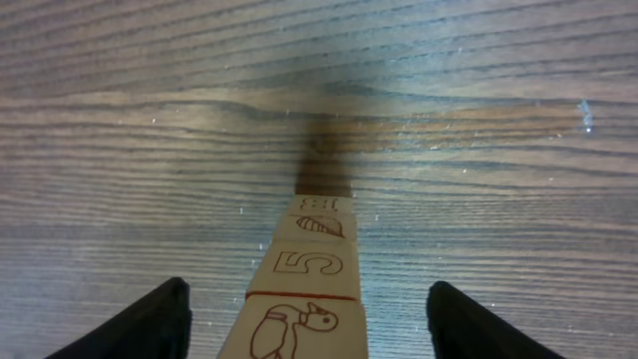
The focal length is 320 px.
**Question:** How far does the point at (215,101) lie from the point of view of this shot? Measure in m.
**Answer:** I'd estimate 0.161 m.

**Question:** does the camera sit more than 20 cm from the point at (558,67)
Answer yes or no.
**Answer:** no

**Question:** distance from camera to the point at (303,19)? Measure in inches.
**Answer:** The point at (303,19) sits about 5.9 in away.

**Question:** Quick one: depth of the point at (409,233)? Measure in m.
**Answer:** About 0.168 m from the camera.

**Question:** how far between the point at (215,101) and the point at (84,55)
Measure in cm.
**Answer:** I'd say 7.2 cm.

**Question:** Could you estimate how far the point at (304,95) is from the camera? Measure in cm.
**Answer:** Roughly 15.7 cm from the viewpoint.

